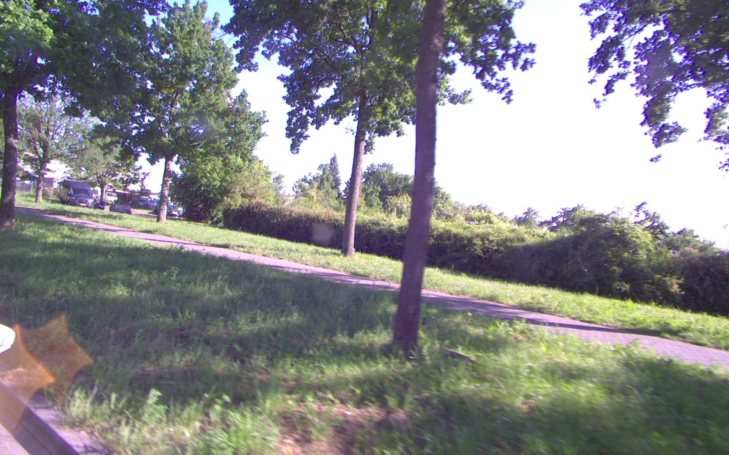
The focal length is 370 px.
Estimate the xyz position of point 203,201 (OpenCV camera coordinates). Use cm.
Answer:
(-1372, -297, 3166)

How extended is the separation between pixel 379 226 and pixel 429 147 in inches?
606

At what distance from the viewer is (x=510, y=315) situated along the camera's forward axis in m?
7.09

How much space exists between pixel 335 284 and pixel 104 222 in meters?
15.4

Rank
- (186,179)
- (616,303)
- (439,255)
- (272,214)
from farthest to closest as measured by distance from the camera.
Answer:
(186,179)
(272,214)
(439,255)
(616,303)

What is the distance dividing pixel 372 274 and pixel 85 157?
2640cm

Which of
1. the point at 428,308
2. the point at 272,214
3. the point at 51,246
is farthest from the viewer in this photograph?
the point at 272,214

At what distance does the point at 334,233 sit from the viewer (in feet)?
69.0

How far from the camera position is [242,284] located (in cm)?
654

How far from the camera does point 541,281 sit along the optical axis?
44.3 ft

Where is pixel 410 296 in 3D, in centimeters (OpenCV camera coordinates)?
(45, 57, 374)

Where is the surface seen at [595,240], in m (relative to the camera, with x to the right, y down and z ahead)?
(8.11, 0.12, 13.27)

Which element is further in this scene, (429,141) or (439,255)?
(439,255)

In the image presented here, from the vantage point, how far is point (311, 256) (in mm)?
12699

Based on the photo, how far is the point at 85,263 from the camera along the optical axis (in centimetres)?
680

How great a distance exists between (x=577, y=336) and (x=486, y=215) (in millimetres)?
25436

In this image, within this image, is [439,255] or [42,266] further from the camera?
[439,255]

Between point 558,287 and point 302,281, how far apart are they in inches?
355

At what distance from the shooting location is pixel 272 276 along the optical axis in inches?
293

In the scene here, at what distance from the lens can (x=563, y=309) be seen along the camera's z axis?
7944 millimetres

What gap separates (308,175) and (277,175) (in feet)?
62.7

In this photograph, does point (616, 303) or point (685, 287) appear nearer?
point (616, 303)

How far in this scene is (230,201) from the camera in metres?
27.0
